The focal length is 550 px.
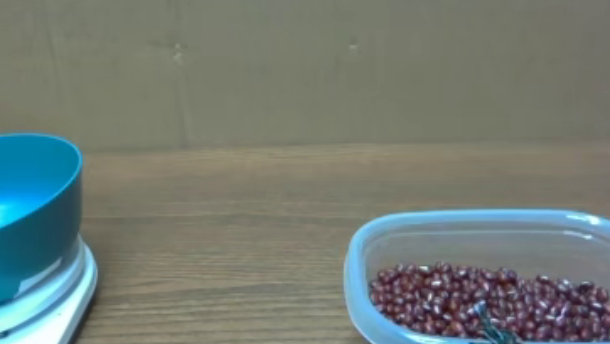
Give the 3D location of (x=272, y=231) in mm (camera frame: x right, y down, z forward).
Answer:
(-29, 51, 471)

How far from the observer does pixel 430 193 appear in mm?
525

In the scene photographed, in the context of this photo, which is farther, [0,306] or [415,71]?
[415,71]

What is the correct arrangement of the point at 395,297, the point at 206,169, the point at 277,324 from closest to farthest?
the point at 395,297 < the point at 277,324 < the point at 206,169

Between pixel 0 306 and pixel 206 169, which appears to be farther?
pixel 206 169

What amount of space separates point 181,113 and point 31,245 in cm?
32.7

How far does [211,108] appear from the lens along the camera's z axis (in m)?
0.617

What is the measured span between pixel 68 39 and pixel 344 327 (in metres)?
0.445

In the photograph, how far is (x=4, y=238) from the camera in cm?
29.6

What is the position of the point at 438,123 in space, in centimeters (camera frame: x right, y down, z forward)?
(14.2, -5.2, 61.9)

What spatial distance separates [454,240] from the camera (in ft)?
1.138

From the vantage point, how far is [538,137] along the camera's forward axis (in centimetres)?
62.2

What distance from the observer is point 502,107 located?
1.997ft

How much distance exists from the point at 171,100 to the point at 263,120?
0.109m

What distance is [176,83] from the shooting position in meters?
0.606

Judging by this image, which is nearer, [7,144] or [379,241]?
[379,241]

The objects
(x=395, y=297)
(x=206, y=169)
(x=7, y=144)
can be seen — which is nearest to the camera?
(x=395, y=297)

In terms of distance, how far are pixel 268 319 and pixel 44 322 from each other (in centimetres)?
14.8

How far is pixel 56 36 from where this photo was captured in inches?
23.02

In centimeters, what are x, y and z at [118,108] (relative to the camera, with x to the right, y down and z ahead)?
(-21.9, -7.5, 62.0)

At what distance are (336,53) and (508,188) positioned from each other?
21.4 cm

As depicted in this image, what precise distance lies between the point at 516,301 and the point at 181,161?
1.291ft

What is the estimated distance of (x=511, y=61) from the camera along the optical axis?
58.8 cm
